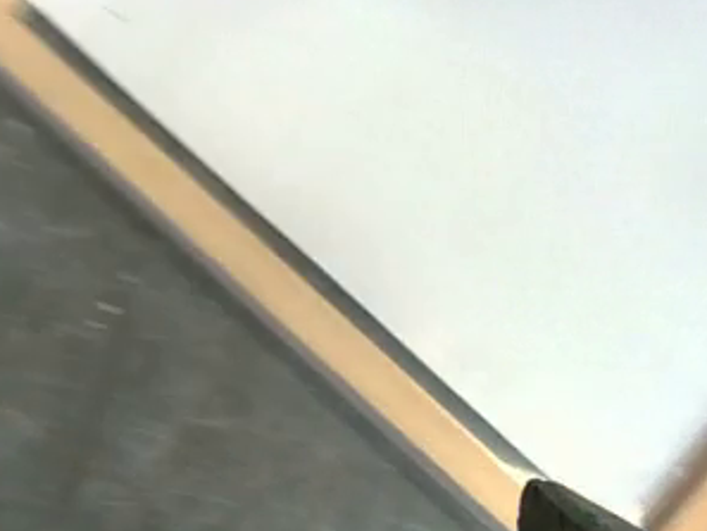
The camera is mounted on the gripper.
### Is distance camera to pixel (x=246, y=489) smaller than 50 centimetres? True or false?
True.

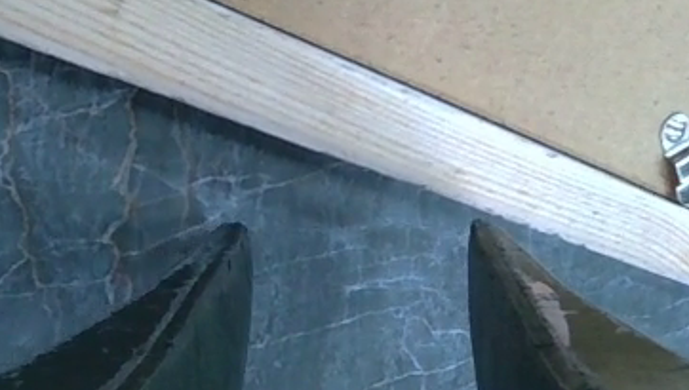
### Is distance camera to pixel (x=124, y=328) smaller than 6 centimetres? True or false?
False.

